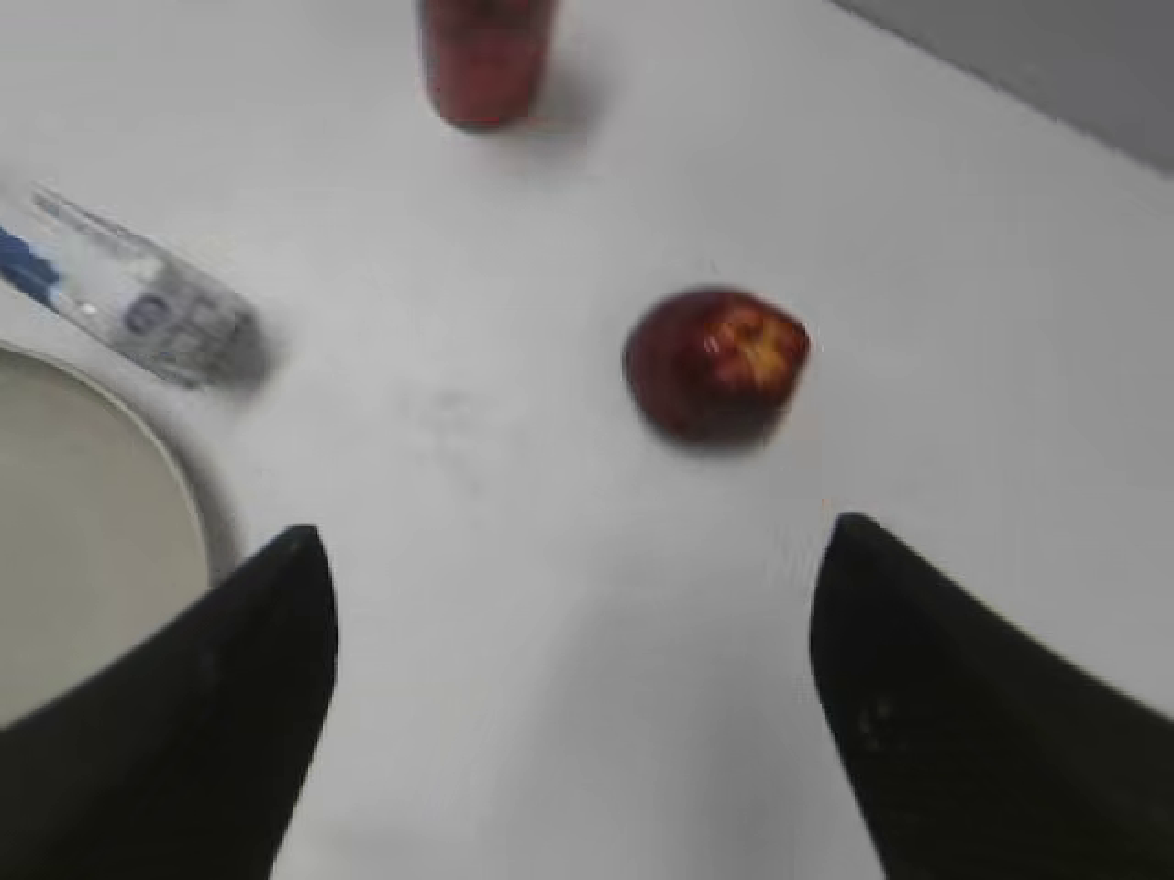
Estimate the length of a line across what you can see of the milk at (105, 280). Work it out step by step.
Actual size ≈ 3.8 cm
Opposite edges: (80, 324), (134, 233)
Size in pixels = √((134 − 80)² + (324 − 233)²) = 106 px
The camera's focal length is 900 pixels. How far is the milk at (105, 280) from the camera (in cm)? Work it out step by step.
Distance from the camera = focal length × actual size / size in pixels = 900 × 3.8 / 106 = 32.3 cm
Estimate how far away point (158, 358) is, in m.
0.342
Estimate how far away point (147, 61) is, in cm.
40.2
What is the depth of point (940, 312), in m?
0.413
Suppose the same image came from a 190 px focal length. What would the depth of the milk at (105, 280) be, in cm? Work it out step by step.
Distance from the camera = focal length × actual size / size in pixels = 190 × 3.8 / 106 = 6.8 cm
